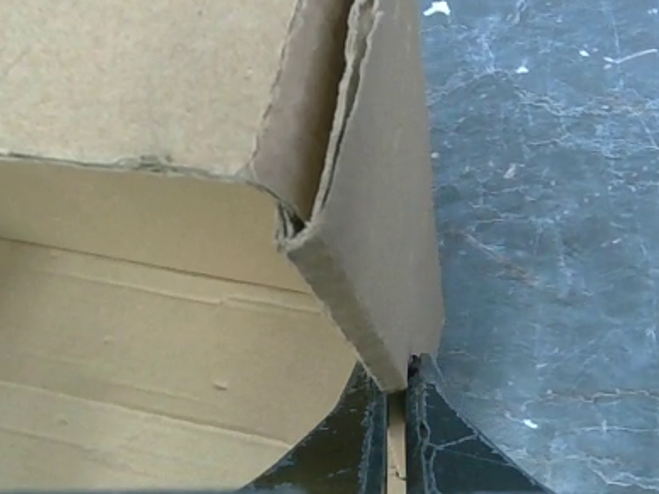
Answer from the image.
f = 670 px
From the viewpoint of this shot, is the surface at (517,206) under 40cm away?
yes
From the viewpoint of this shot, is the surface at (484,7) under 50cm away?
yes
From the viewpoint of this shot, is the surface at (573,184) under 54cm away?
yes
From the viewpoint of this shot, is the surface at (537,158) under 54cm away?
yes
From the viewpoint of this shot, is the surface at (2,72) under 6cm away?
no
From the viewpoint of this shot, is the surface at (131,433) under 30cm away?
yes
